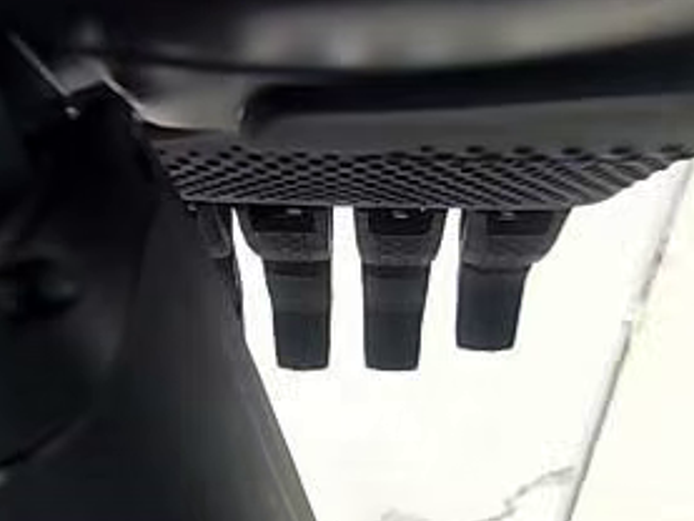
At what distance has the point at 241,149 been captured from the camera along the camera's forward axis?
0.225 feet

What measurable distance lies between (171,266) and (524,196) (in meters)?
0.044

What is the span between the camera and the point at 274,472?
7.2 cm

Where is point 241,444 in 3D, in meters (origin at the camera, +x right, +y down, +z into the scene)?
(-0.009, 0.017, 0.066)

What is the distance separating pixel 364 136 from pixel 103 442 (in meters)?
0.031

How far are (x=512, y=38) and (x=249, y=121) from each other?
2.0 cm

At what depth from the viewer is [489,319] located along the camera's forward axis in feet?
0.513

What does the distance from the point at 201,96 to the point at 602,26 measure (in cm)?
2.9

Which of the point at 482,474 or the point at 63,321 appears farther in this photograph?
the point at 482,474

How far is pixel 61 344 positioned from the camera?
0.052 m

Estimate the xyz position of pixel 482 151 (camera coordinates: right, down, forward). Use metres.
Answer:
(0.012, -0.010, 0.069)

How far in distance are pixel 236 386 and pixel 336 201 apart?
2.9 centimetres

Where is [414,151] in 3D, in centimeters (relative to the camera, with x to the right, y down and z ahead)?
(0.6, -0.9, 6.7)

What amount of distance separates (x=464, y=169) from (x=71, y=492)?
0.155 feet

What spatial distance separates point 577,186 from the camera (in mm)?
83

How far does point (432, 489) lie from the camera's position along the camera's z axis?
55.8 centimetres

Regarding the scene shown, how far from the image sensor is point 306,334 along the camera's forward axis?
0.558 feet

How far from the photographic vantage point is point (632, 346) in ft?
1.581

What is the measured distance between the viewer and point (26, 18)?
5.2 cm

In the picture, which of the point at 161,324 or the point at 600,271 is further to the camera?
the point at 600,271
